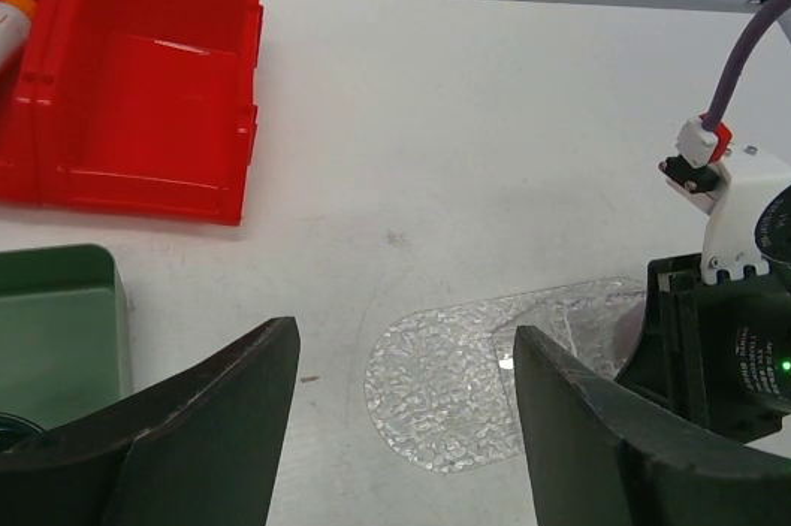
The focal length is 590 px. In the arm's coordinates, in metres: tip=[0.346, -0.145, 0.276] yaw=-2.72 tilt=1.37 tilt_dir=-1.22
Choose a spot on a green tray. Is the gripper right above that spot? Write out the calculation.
Green tray: at (39, 344)
Going straight down, the gripper lands at: (285, 472)
Gap right in the picture ≈ -0.156 m
Gap up in the picture ≈ 0.063 m
Picture right, in the arm's axes = (cos(yaw), sin(yaw)) = (cos(-2.72), sin(-2.72)) = (-0.912, -0.409)
Picture up, in the arm's axes = (-sin(yaw), cos(yaw)) = (0.409, -0.912)
Move = gap right * picture right + gap up * picture up = -0.156 * (-0.912, -0.409) + 0.063 * (0.409, -0.912) = (0.168, 0.006) m
New position = tip + move = (0.346, -0.145) + (0.168, 0.006) = (0.514, -0.139) m
Distance to move = sqrt(0.168^2 + 0.006^2) = 0.168 m
Lined up (within 0.02 m)? 0.168 >= 0.02, so no
